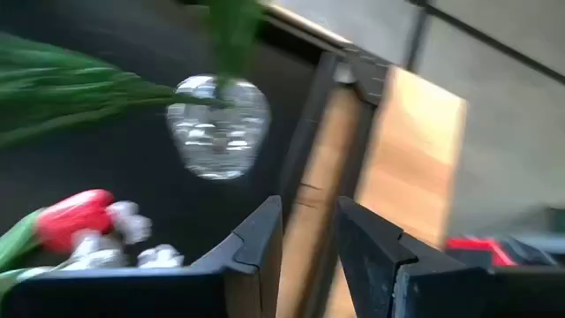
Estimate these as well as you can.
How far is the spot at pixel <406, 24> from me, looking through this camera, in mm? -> 1563 mm
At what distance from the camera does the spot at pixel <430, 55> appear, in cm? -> 154.9 cm
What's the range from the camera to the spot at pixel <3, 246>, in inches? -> 8.0 in
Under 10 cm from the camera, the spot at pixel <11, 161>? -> no
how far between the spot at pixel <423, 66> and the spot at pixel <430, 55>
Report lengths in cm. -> 9.8 cm
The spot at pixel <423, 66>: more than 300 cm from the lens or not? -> no
